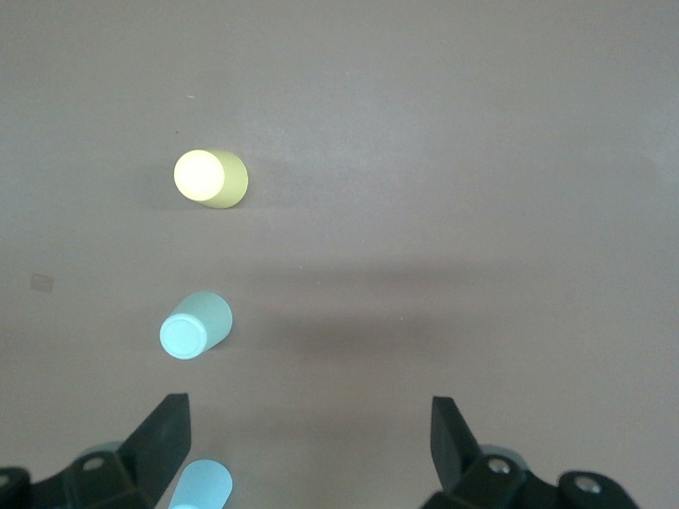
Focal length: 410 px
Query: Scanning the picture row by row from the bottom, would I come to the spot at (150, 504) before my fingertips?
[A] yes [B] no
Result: [A] yes
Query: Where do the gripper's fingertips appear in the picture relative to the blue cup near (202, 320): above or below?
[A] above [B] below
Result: [B] below
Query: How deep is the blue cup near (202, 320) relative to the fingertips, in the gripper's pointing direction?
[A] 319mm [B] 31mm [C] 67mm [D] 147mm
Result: [A] 319mm
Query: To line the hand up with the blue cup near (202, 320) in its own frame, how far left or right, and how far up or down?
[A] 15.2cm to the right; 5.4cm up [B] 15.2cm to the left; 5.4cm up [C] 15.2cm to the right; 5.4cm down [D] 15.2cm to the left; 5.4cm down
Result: [D] 15.2cm to the left; 5.4cm down
